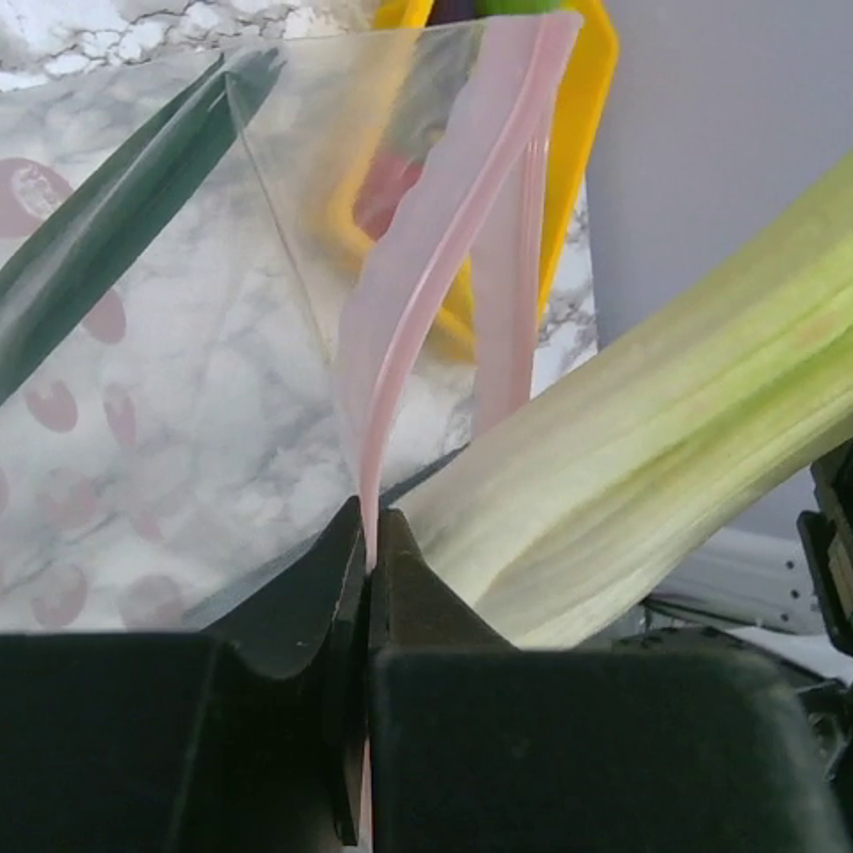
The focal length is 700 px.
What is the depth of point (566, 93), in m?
0.68
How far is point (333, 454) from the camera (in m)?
0.53
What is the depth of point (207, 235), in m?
0.42
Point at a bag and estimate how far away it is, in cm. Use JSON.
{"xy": [66, 452], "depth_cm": 37.4}
